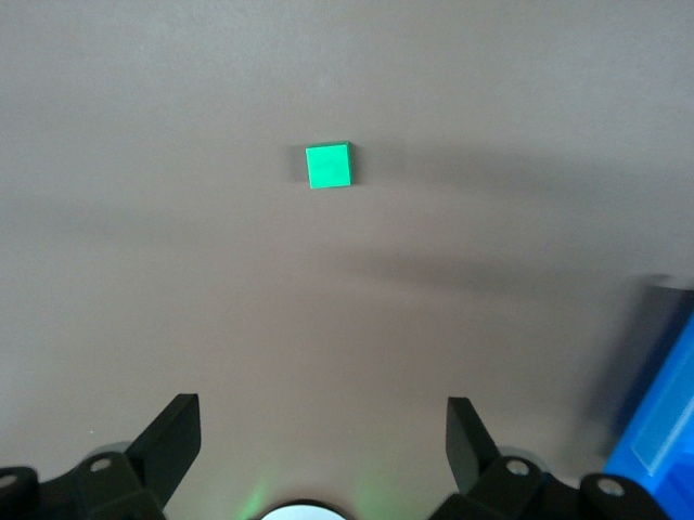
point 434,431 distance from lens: 0.505 metres
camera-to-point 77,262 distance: 0.444 metres
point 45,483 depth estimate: 0.106 metres
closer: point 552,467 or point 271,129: point 271,129
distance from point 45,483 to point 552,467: 0.562 metres
